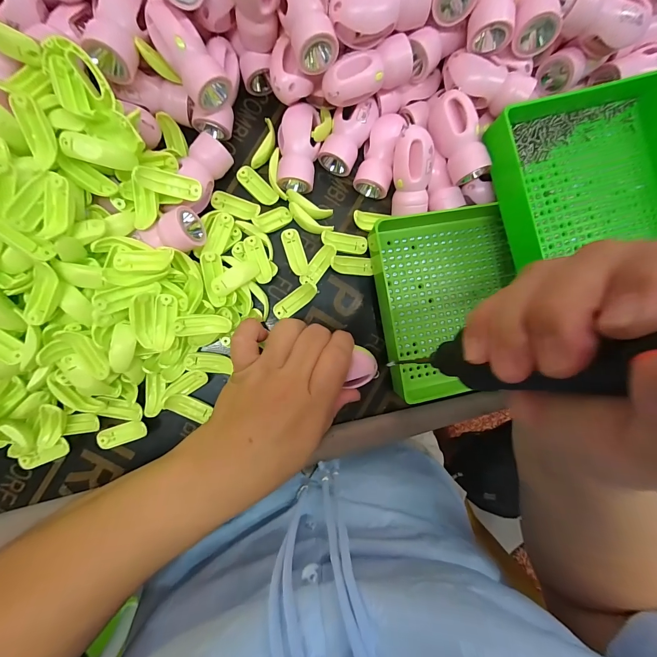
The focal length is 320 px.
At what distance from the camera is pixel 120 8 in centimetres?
20.7

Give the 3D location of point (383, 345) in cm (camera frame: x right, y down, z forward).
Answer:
(5.0, 1.6, 29.0)

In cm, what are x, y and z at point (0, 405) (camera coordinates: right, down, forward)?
(-23.1, 5.4, 22.4)

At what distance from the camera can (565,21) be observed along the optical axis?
0.736 ft

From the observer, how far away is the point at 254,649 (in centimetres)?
14.8

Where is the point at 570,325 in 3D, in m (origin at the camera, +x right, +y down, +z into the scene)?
(0.084, -0.001, 0.110)

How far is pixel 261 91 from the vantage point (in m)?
0.264

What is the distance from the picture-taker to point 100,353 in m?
0.220

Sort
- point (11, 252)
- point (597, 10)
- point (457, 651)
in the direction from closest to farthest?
point (457, 651)
point (11, 252)
point (597, 10)

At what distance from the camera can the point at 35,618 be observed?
0.184 meters

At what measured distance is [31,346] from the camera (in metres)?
0.209

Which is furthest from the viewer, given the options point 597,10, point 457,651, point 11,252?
point 597,10

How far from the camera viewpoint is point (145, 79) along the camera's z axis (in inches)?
9.20

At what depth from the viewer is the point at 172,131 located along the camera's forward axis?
253mm

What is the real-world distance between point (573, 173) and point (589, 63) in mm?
82

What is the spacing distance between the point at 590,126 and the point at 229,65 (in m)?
0.296

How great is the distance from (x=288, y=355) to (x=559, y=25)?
0.299 metres

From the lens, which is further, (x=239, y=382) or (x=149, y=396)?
(x=149, y=396)

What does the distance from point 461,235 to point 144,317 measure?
10.62 inches

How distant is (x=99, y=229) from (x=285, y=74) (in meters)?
0.171

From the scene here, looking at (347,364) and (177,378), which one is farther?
(177,378)

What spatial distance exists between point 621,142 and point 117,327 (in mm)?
427

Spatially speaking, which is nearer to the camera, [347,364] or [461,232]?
[347,364]
